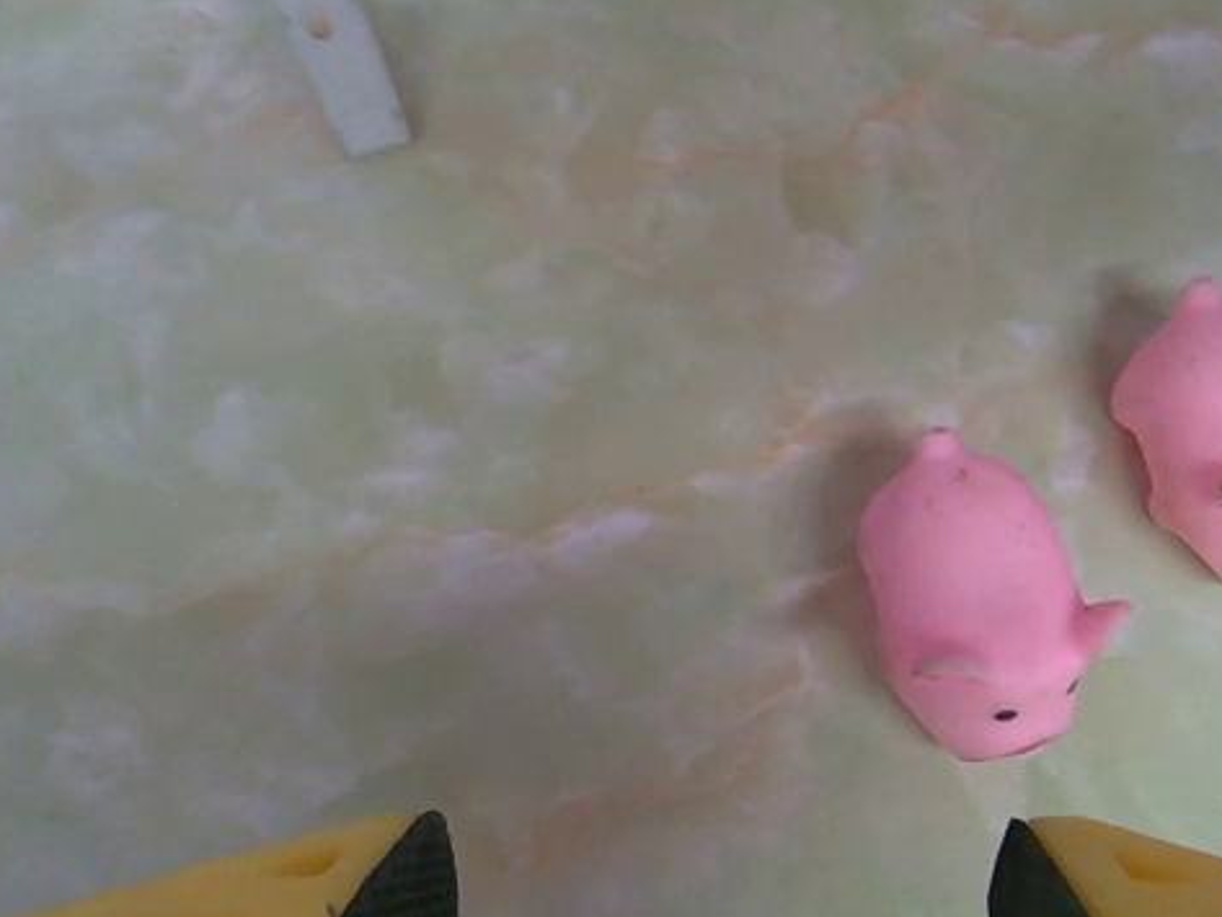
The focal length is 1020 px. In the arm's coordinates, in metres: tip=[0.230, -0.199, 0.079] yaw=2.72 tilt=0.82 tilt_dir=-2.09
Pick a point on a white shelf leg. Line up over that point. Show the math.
White shelf leg: at (313, 9)
Spot straight below the gripper: (685, 803)
Error right in the picture ≈ -0.059 m
Error up in the picture ≈ 0.107 m
Picture right, in the arm's axes = (cos(yaw), sin(yaw)) = (cos(2.72), sin(2.72)) = (-0.912, 0.409)
Picture up, in the arm's axes = (-sin(yaw), cos(yaw)) = (-0.409, -0.912)
Move = error right × picture right + error up × picture up = -0.059 × (-0.912, 0.409) + 0.107 × (-0.409, -0.912) = (0.010, -0.122) m
Target = tip + move = (0.230, -0.199) + (0.010, -0.122) = (0.240, -0.321) m
Length of the move = √(0.010² + (-0.122)²) = 0.122 m
Lined up before moving (within 0.02 m)? 0.122 ≥ 0.02, so no
